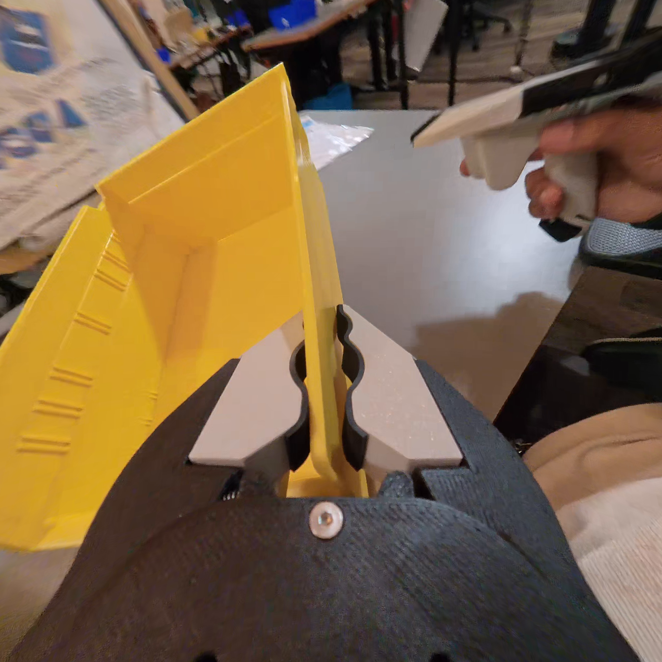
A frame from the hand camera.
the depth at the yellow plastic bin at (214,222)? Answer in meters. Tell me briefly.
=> Depth: 0.294m.
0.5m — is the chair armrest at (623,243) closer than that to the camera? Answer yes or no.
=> yes
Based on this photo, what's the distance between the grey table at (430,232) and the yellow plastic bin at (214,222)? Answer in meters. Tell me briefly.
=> Around 0.257m.
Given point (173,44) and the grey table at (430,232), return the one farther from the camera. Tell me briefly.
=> My answer is point (173,44).
